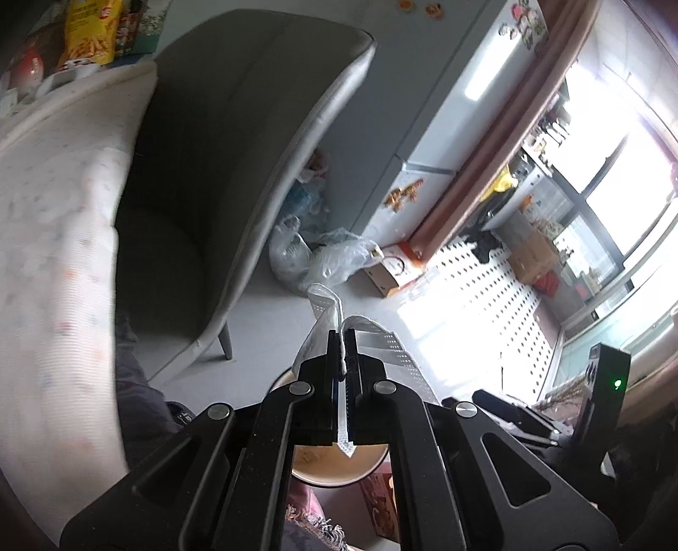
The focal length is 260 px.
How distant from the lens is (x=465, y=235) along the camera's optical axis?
187.1 cm

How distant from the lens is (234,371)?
73.2 centimetres

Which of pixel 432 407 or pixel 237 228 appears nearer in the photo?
pixel 432 407

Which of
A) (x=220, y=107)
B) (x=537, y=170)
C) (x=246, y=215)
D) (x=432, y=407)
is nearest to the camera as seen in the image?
(x=432, y=407)

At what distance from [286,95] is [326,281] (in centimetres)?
76.1

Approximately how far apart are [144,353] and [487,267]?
6.977 ft

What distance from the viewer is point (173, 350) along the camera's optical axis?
1.077ft

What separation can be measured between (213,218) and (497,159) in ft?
3.553

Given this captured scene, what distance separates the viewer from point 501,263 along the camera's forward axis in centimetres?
200.8

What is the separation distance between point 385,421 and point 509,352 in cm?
169.5

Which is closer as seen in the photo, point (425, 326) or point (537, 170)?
point (425, 326)

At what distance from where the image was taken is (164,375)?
1.031ft

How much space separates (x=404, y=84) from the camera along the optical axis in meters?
0.667

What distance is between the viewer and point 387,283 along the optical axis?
45.74 inches

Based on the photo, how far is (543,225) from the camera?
6.602ft

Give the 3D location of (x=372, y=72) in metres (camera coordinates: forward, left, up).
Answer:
(0.735, -0.120, 0.718)

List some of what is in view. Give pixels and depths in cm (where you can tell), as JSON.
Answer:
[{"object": "grey chair", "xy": [220, 140], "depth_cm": 33.4}, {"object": "bin", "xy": [339, 466], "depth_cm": 41.3}, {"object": "face mask", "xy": [382, 352]}, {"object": "table", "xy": [51, 237]}]

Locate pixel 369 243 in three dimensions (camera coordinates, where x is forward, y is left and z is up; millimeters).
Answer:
(885, -104, 95)
